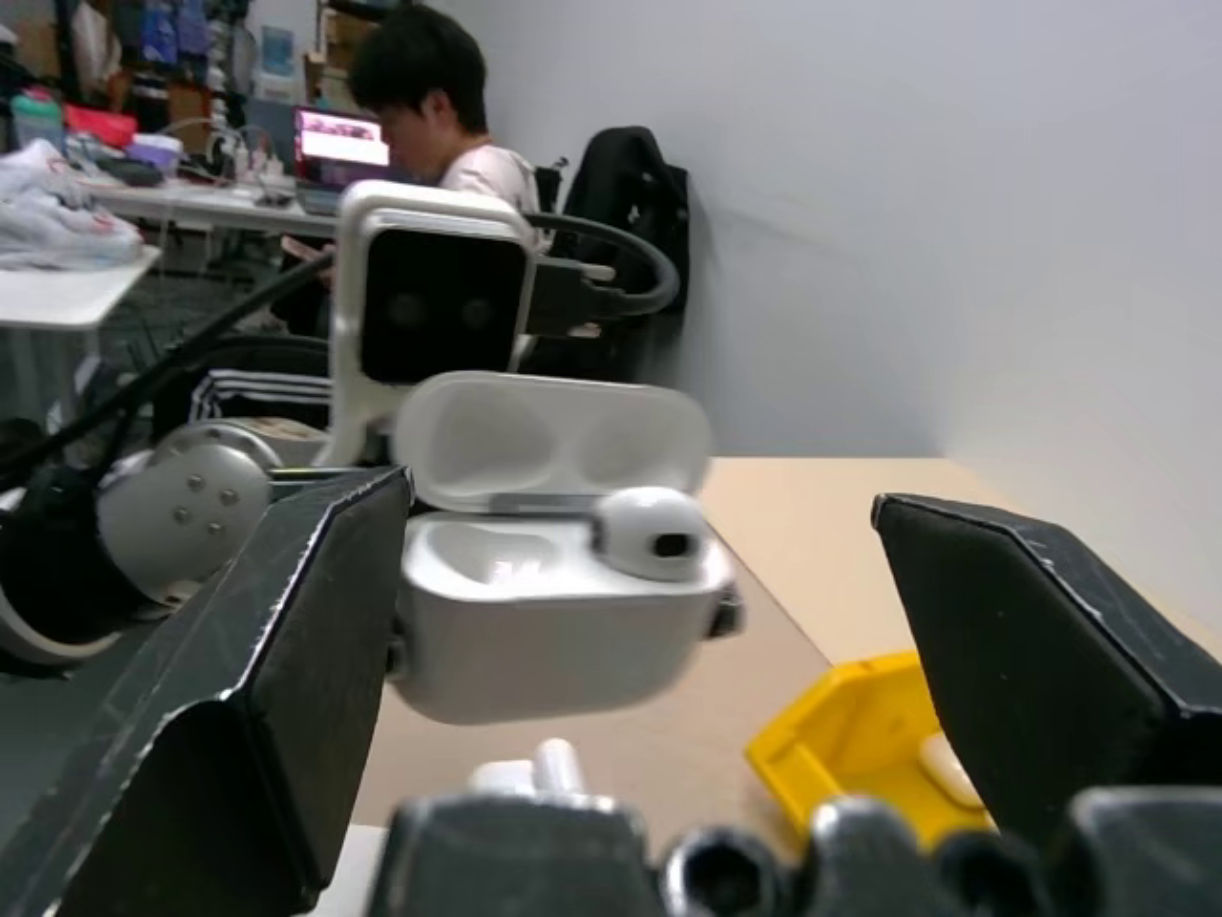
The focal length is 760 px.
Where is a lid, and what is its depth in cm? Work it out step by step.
Position in the image: (489, 440)
Edge pixels: (393, 438), (708, 452)
Size in pixels = sqrt((708 - 393)^2 + (452 - 438)^2) = 315 px
True size ≈ 7.0 cm
Depth = focal length * true size / size in pixels = 760 * 7.0 / 315 = 16.9 cm
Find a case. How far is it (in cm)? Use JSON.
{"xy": [524, 629], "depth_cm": 12.5}
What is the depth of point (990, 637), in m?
0.077
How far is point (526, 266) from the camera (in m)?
0.184
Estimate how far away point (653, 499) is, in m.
0.136
